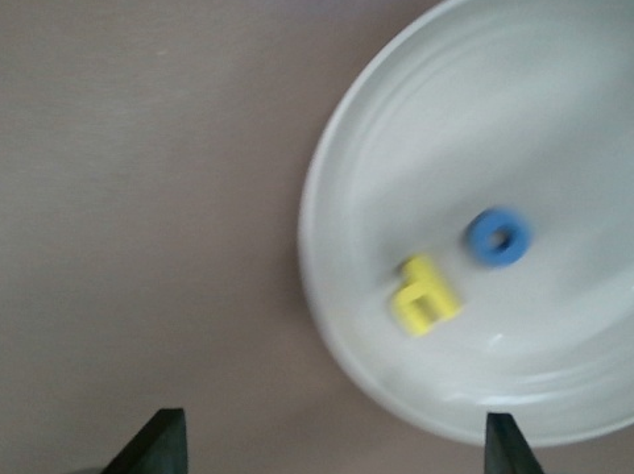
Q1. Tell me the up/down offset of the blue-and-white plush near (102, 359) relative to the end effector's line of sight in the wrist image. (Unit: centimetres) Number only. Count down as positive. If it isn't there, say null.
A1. null

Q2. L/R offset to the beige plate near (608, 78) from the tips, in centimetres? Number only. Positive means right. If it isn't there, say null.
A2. 10

